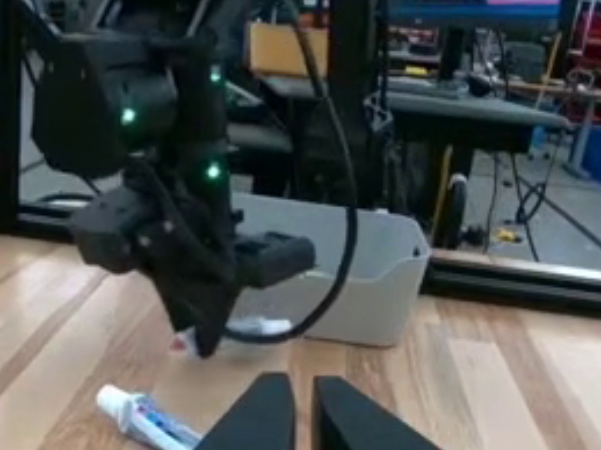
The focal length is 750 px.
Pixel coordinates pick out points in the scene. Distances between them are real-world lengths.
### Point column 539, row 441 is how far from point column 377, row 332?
155 mm.

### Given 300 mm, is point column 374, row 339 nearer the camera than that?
No.

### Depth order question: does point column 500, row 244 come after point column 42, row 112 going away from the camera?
Yes.

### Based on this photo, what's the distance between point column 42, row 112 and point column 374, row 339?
324 mm.

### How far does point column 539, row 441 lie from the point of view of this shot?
505 mm.

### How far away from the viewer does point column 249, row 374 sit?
539 mm.

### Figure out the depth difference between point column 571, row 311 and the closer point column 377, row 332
166 mm.

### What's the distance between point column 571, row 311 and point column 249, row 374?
391 mm.

